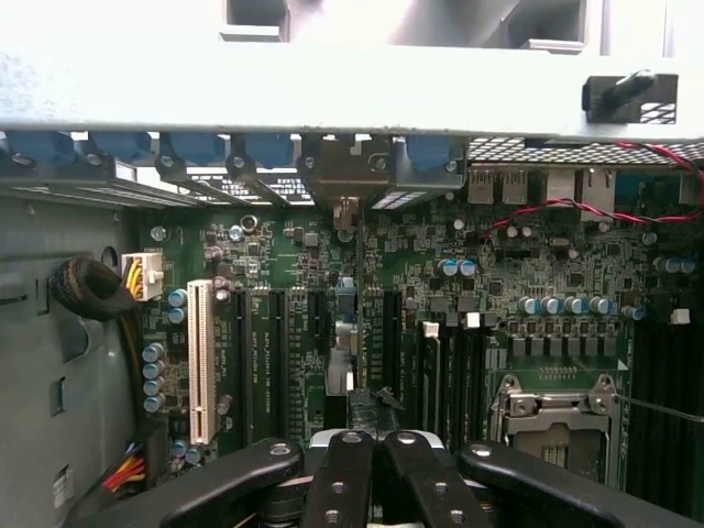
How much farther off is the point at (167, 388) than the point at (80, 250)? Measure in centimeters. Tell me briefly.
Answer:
About 5 cm further away.
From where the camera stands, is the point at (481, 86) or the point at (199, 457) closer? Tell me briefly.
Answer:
The point at (481, 86) is closer.
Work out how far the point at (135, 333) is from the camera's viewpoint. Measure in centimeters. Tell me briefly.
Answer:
That's 23 cm.
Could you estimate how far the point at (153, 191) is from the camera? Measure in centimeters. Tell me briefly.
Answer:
The point at (153, 191) sits about 16 cm away.
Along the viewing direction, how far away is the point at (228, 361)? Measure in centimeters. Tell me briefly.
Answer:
Somewhere near 24 cm.
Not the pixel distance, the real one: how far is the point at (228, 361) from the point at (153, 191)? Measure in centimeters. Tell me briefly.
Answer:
It comes to 11 cm.
